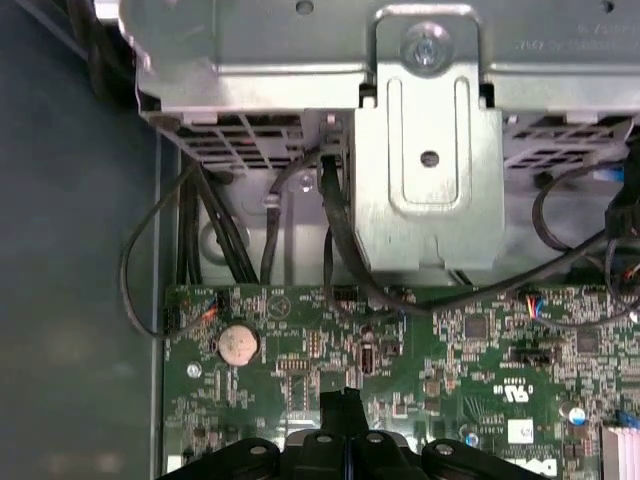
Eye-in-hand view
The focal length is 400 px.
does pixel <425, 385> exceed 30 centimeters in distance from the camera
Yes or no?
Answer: no
